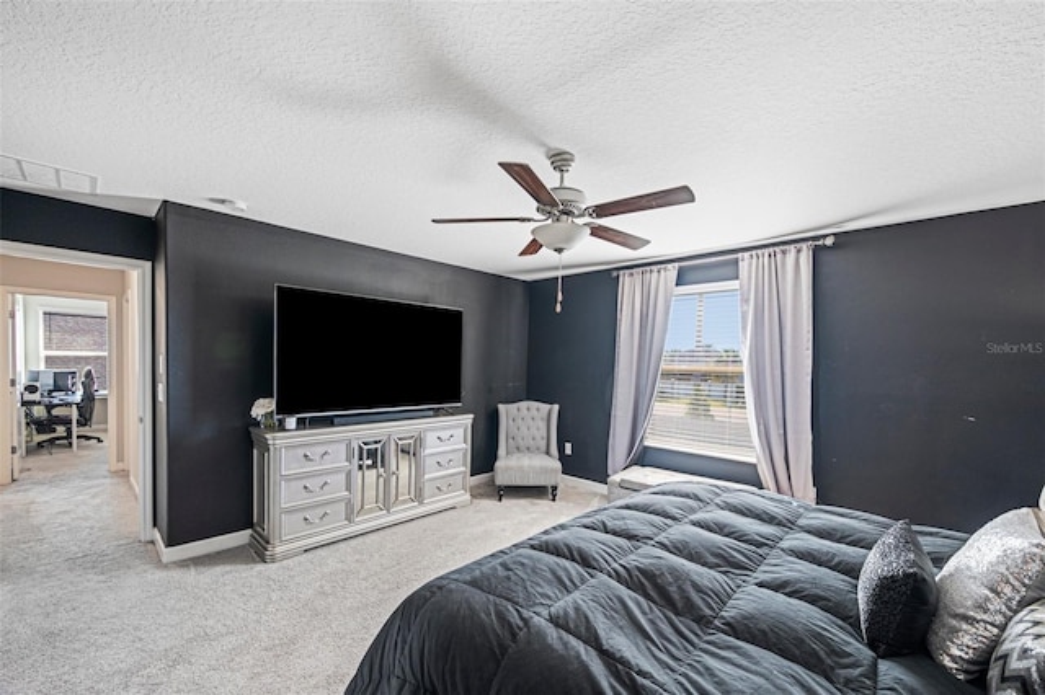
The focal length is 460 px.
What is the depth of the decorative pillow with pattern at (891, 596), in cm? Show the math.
Edges: (896, 522), (905, 655)
Actual span ≈ 36.0 cm
Span in pixels = √((905 - 896)² + (655 - 522)²) = 133 px
Distance from the camera = focal length × actual span / span in pixels = 460 × 36.0 / 133 = 124.5 cm
